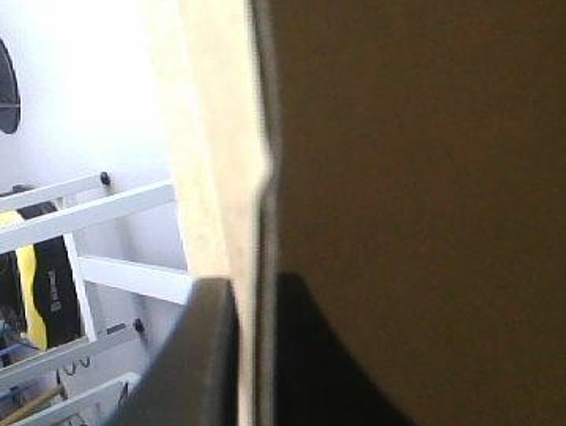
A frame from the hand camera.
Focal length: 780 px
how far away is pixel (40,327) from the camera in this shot Approx. 3.56 meters.
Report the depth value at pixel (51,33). Approx. 3.26 meters.
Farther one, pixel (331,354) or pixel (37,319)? Pixel (37,319).
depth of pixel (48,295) Approx. 3.56 meters.
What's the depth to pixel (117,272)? Approx. 3.26 meters.
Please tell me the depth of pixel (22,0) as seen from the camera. Approx. 3.38 meters.
